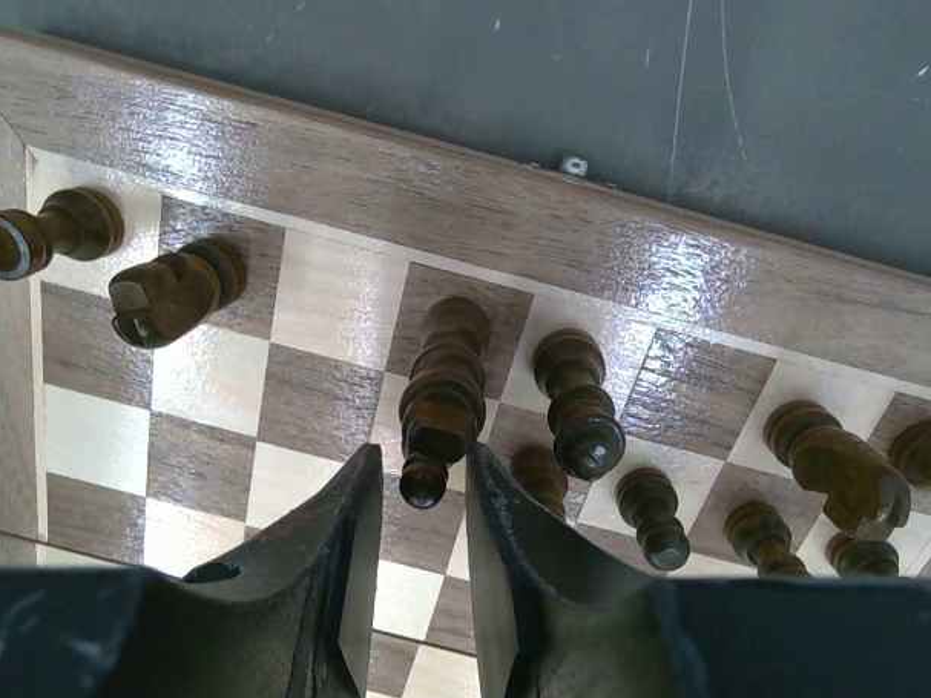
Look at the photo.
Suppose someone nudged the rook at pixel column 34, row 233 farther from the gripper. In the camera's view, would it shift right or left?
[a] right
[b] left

[b]

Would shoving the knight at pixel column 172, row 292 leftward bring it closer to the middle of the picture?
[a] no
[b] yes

[a]

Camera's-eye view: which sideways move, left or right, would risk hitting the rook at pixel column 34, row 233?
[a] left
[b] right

[a]

